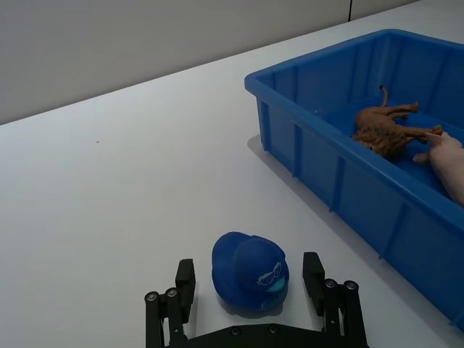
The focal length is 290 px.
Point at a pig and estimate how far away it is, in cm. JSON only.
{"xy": [445, 156], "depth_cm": 20.4}
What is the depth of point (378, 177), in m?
0.142
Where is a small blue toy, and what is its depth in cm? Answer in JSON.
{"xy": [250, 268], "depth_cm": 14.0}
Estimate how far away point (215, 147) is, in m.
0.294
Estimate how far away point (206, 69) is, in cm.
44.6
